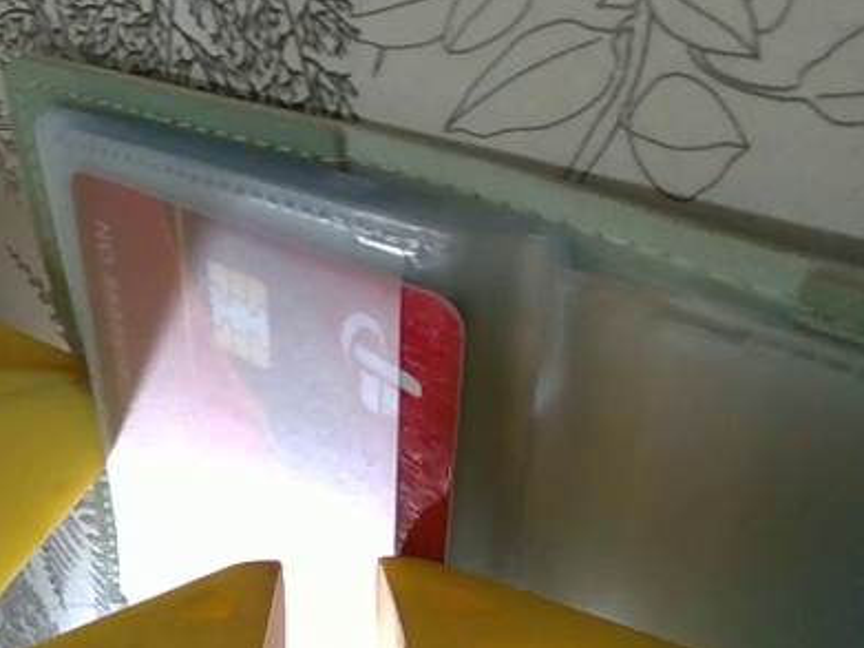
> Looking at the image, how far left or right of the fingertips is the holder located at (x=184, y=107)? Measure in millimeters.
18 mm left
> How far does the red credit card located at (x=272, y=361) sit to either side of the jaws? Measure in millimeters.
7 mm left
> Before grasping, in my camera's picture, do I need to go up or down to point straight at the holder located at (x=184, y=107)?
up
> Looking down the gripper's axis, how far ahead of the tips is the red credit card located at (x=272, y=361)? Measure in millimeters.
approx. 12 mm
> how far up or down should you move the gripper, in its own frame, to line up on the red credit card located at (x=272, y=361)? Measure in millimeters.
23 mm up
